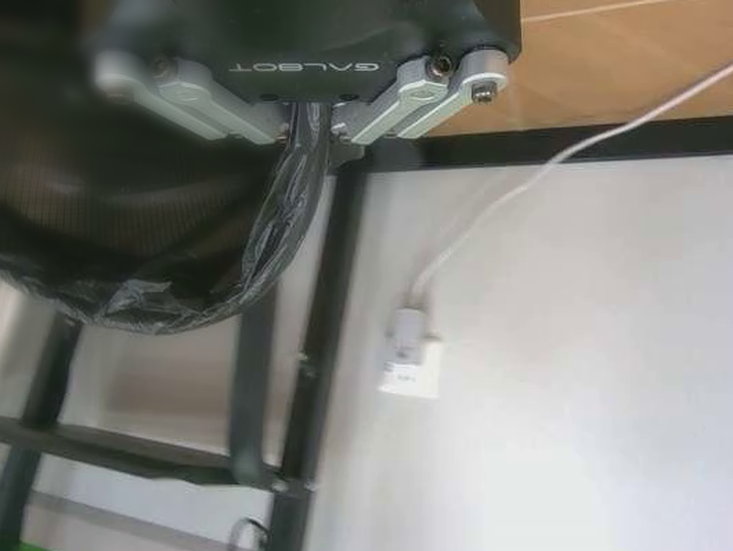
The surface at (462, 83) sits 14cm from the camera.
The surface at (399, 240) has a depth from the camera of 89cm.
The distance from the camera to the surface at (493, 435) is 74cm.
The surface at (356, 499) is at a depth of 77cm.
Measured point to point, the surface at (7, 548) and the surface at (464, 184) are 93cm apart.
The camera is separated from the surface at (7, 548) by 83cm.
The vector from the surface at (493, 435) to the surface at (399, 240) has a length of 33cm.
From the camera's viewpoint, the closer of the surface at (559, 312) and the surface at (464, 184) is the surface at (559, 312).
